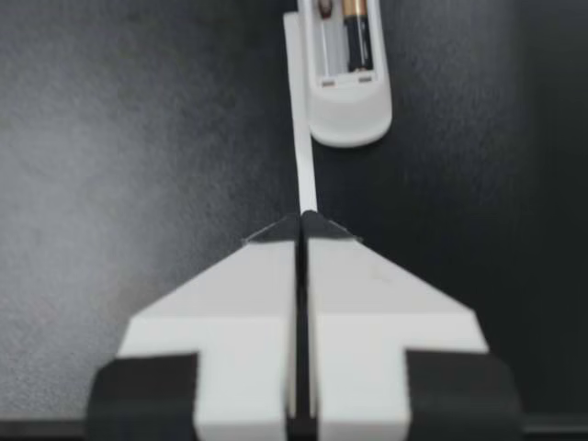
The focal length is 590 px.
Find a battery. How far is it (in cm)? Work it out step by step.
Location: (356, 22)
Opposite edges: (348, 36), (369, 34)
Apparent size = √((369 - 348)² + (36 - 34)²) = 21 px
Physical size ≈ 1.2 cm
Distance = focal length × physical size / apparent size = 590 × 1.2 / 21 = 33.7 cm
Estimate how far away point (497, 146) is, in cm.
32.3
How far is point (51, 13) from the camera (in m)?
0.364
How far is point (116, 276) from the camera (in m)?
0.328
